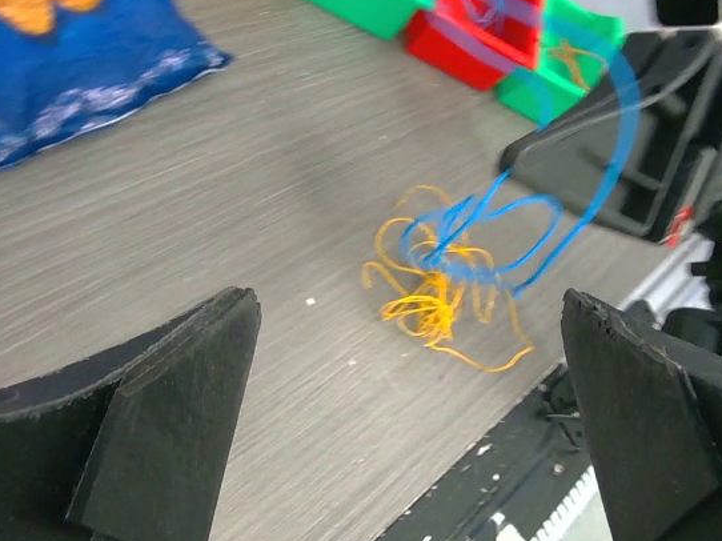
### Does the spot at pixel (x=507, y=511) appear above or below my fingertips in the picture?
below

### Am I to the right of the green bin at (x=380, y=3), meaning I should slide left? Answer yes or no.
yes

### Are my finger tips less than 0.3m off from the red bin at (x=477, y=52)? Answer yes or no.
no

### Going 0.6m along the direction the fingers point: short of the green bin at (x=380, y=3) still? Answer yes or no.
no

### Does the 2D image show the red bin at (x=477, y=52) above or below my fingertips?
above

